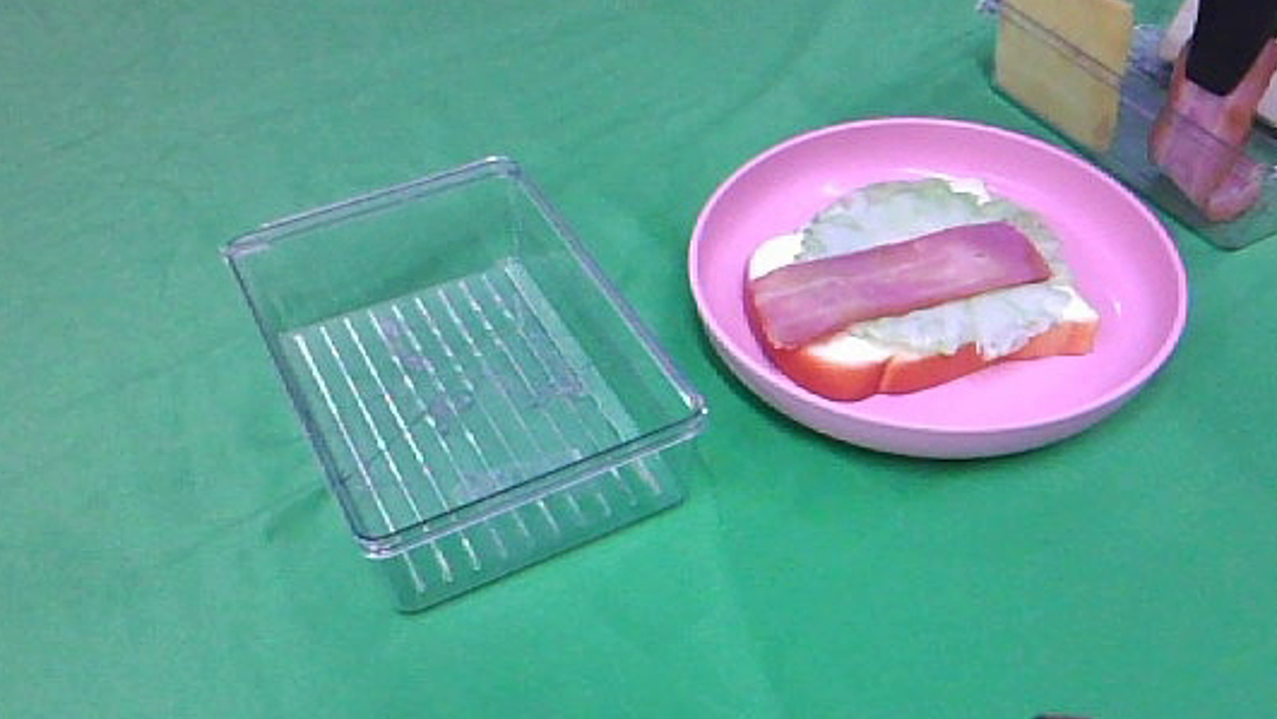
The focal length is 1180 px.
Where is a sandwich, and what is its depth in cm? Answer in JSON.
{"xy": [922, 282], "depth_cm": 50.3}
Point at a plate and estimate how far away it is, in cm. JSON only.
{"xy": [1001, 409], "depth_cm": 49.2}
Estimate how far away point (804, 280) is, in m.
0.51
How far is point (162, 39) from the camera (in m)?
0.71
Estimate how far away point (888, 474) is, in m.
0.47
